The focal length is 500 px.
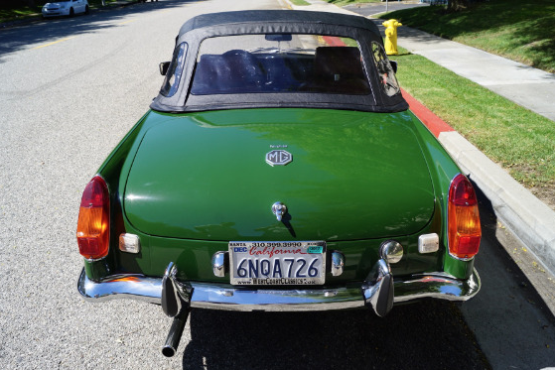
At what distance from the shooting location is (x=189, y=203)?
2.44 metres

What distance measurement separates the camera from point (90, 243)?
2.51 metres

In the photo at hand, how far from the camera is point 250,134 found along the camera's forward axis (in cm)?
292

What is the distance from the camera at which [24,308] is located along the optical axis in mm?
3163

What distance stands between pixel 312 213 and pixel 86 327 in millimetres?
1591

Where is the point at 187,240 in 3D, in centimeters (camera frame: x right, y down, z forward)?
(-44, 27, 244)

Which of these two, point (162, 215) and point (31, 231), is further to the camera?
point (31, 231)

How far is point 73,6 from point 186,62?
29.3 meters

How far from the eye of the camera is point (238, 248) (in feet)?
7.90

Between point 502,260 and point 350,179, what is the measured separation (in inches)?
72.9

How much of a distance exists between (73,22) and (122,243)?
2521cm

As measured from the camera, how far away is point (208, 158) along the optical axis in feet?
8.86

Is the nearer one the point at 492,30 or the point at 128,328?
the point at 128,328

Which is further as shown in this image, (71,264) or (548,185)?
(548,185)

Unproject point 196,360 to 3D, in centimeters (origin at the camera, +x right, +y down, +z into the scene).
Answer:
(-44, 95, 273)

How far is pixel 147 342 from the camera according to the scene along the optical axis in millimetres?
2860

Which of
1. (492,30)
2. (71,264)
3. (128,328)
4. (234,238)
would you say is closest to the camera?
(234,238)

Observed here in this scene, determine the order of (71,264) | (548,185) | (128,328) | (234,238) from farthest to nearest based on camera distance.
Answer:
(548,185)
(71,264)
(128,328)
(234,238)

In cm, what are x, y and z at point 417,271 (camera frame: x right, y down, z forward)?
(72, 44, 257)

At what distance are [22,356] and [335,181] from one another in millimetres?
1943

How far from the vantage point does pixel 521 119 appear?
21.1 feet

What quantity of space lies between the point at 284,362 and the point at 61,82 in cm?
887

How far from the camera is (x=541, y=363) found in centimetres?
267
